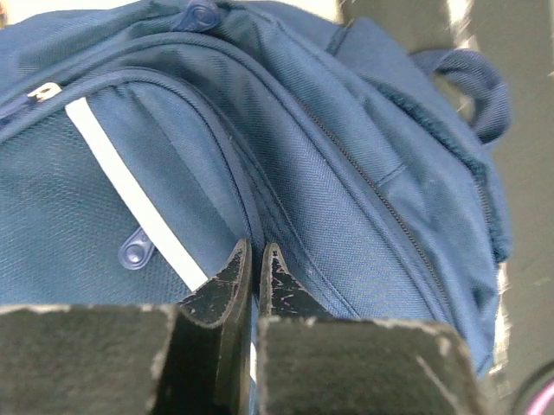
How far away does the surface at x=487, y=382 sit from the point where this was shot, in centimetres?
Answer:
24.7 cm
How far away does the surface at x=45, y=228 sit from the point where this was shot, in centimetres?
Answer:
15.0 cm
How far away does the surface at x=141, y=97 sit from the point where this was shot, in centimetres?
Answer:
14.8 cm
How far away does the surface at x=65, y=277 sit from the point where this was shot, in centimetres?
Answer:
15.1 cm
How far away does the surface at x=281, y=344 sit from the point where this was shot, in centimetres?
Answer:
3.2 cm
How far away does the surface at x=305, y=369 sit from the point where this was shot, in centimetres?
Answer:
3.1 cm
